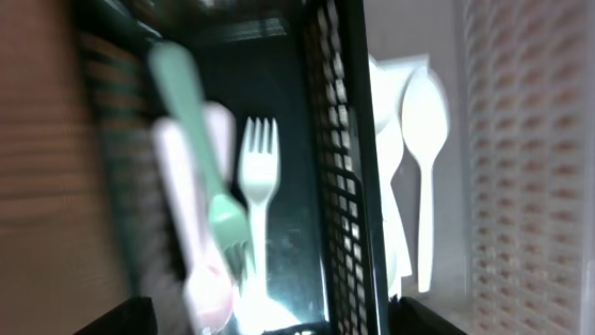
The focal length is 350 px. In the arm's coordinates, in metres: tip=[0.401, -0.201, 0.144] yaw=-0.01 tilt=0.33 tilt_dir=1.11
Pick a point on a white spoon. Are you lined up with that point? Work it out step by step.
White spoon: at (425, 107)
Where the gripper would land: (235, 211)
Error right in the image ≈ 0.135 m
Error up in the image ≈ 0.070 m
Image right, in the arm's axes = (cos(yaw), sin(yaw)) = (cos(-0.01), sin(-0.01)) = (1.000, -0.010)
Image up, in the arm's axes = (-sin(yaw), cos(yaw)) = (0.010, 1.000)
Move = error right × image right + error up × image up = 0.135 × (1.000, -0.010) + 0.070 × (0.010, 1.000) = (0.136, 0.069) m
New position = tip + move = (0.401, -0.201) + (0.136, 0.069) = (0.537, -0.132) m
Length of the move = √(0.136² + 0.069²) = 0.153 m
Lined up (within 0.02 m)? 0.153 ≥ 0.02, so no
